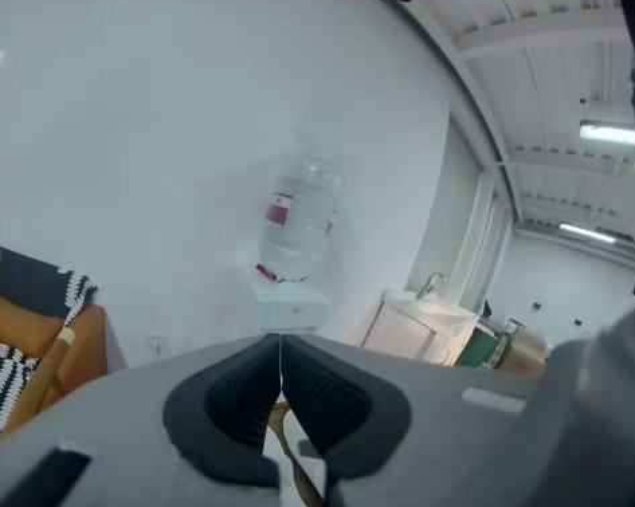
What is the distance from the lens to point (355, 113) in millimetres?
914

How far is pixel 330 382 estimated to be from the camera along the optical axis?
3.04 inches

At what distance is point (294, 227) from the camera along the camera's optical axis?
0.645m

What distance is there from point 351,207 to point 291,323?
668 millimetres

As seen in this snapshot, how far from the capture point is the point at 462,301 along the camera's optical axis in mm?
3233

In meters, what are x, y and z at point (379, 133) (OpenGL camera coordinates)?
(0.368, 0.665, -1.033)

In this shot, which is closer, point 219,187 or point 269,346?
point 269,346

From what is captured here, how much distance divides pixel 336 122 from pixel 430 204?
41.17 inches

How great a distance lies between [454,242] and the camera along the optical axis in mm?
2420

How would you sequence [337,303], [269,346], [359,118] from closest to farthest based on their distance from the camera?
[269,346], [359,118], [337,303]

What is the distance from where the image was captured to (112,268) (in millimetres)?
541

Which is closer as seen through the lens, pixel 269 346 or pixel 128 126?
pixel 269 346

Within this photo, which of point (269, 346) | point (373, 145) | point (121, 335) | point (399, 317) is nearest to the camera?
point (269, 346)

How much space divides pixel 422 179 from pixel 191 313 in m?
1.641

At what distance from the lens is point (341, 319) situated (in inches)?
50.65

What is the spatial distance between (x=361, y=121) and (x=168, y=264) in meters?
1.148

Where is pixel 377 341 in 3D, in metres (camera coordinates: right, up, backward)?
(0.453, -0.644, -1.450)

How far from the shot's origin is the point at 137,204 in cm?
54.0

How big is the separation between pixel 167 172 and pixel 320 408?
807mm

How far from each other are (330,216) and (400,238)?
878mm

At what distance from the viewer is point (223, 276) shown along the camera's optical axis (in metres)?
0.797

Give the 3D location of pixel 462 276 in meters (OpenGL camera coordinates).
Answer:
(2.109, -0.362, -2.734)

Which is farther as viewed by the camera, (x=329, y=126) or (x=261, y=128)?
(x=329, y=126)
